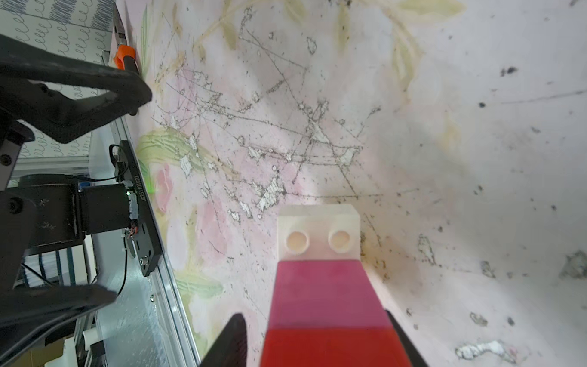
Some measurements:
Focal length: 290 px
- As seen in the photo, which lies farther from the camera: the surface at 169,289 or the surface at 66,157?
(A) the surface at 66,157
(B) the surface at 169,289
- (A)
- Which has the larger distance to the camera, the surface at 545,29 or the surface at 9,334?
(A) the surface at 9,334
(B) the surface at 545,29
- (A)
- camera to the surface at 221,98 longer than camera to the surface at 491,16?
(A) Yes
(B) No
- (A)
